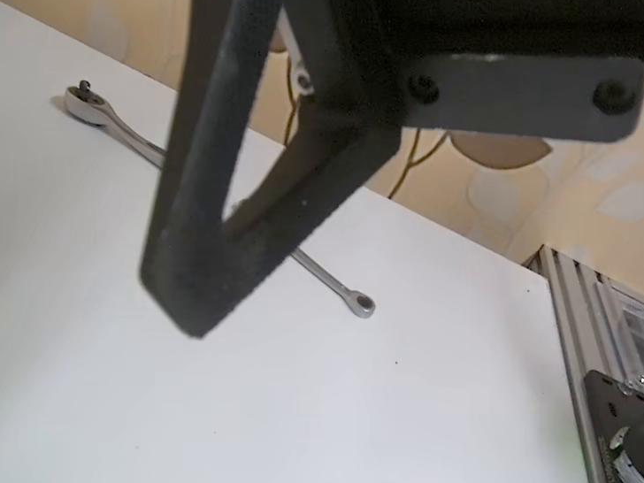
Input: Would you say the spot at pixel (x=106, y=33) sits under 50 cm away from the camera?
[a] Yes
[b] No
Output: [b] No
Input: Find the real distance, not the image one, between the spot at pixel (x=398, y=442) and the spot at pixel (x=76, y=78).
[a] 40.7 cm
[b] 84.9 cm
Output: [a] 40.7 cm
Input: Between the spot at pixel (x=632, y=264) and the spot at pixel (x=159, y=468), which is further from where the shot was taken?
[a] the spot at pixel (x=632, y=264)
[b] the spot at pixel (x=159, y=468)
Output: [a] the spot at pixel (x=632, y=264)
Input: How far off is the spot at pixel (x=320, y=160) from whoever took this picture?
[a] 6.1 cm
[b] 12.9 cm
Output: [b] 12.9 cm
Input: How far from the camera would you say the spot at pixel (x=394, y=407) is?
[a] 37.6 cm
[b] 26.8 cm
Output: [a] 37.6 cm
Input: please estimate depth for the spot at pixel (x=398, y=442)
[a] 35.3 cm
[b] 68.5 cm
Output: [a] 35.3 cm
